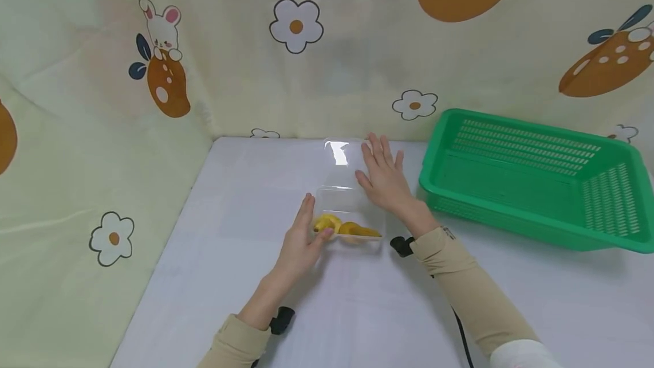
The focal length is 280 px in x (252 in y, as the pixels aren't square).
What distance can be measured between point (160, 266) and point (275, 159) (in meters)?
0.342

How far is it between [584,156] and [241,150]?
29.43 inches

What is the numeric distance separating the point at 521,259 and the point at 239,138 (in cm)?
68.6

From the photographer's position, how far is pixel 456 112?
2.033 feet

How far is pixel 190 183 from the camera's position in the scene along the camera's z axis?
2.035 ft

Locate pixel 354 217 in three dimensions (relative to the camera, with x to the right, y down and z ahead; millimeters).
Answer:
(55, 75, 560)

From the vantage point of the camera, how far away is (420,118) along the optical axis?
638 mm

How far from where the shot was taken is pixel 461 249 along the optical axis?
37.3 cm

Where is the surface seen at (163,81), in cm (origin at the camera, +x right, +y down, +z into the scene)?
(-29.3, -20.3, 50.3)

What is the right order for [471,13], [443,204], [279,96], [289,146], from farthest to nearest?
1. [289,146]
2. [279,96]
3. [443,204]
4. [471,13]

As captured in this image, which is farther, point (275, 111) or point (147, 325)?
point (275, 111)

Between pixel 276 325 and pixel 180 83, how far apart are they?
0.528 meters

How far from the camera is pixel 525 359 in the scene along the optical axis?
276 mm

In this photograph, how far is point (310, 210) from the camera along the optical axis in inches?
17.89

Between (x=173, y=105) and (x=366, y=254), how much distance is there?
48.1 cm

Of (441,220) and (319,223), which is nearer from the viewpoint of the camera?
(319,223)

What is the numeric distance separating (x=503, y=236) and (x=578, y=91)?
34.4 cm

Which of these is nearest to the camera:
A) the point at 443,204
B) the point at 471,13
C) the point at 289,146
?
the point at 471,13

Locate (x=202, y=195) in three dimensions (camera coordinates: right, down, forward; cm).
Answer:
(-27.0, 2.8, 60.4)

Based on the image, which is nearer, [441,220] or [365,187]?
[365,187]

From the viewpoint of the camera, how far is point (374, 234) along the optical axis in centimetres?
49.4

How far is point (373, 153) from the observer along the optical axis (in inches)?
20.14

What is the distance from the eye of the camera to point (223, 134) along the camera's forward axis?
0.743 meters
